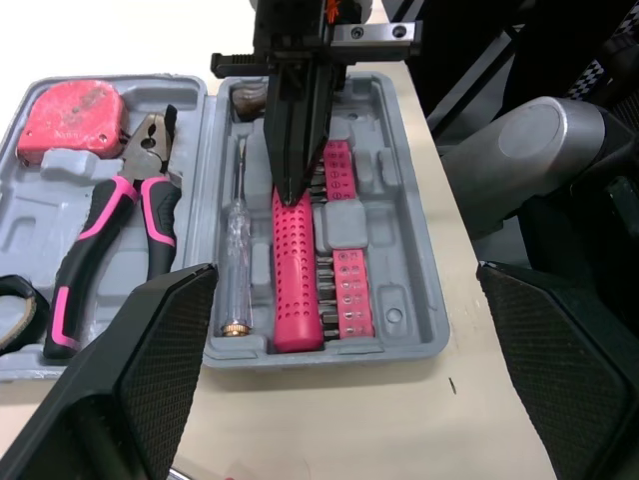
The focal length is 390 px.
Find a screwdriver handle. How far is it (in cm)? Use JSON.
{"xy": [114, 197], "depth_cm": 21.5}
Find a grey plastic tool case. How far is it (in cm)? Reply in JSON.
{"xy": [45, 199], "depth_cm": 22.3}
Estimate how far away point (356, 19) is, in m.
0.196
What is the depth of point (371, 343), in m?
0.176
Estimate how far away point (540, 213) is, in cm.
36.1
